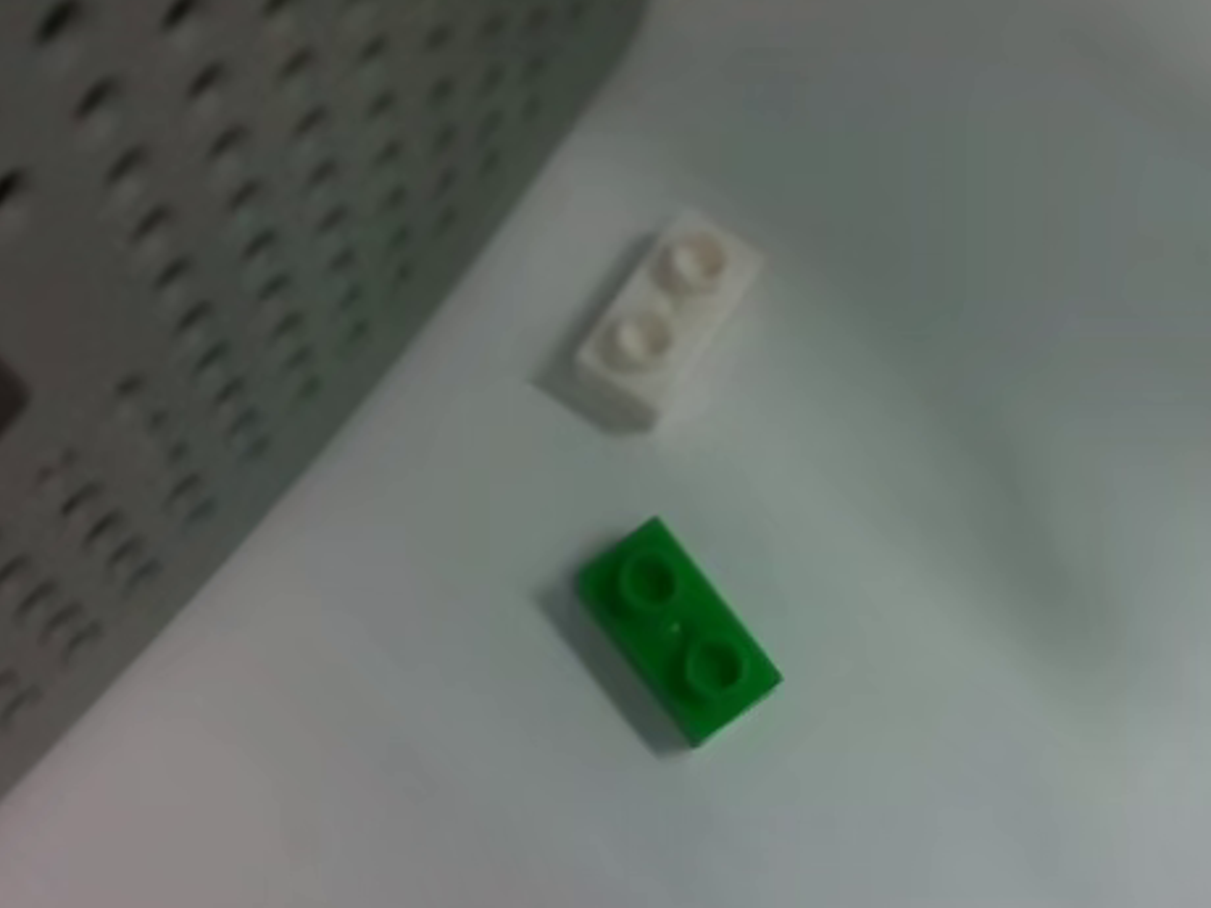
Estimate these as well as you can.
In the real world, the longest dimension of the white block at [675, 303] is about 3 cm.
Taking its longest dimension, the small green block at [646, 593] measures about 3 cm.
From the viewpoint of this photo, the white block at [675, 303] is 24 cm away.
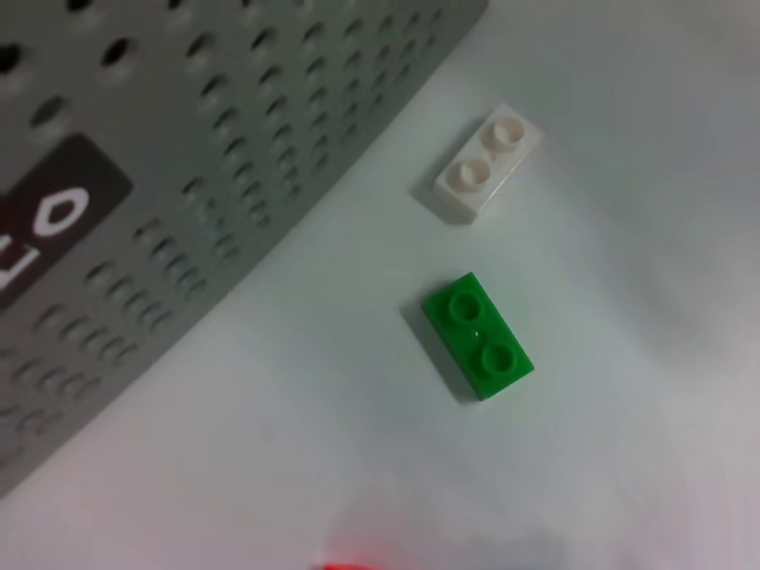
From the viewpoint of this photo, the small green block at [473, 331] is 19 cm away.
